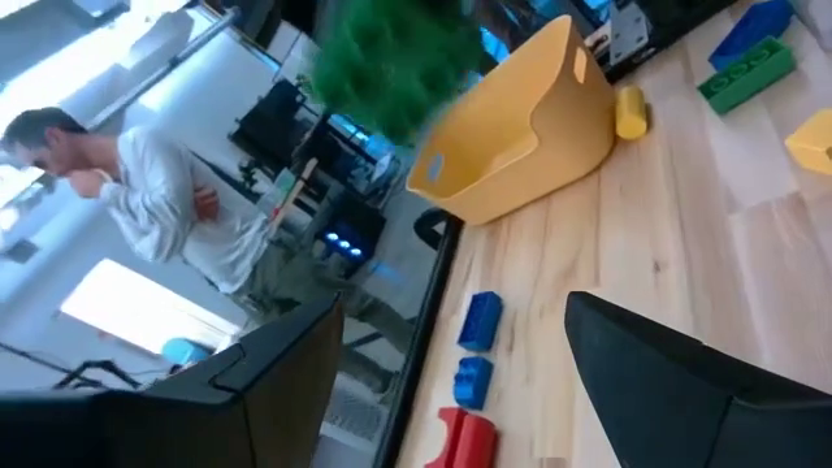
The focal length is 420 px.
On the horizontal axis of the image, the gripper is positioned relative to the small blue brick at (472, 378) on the left.
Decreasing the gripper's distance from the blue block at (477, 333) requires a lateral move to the right.
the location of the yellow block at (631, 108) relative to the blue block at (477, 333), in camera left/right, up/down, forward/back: 16.7 cm to the right, 24.3 cm up and 0.3 cm forward
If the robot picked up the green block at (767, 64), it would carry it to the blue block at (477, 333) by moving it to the left in the frame.
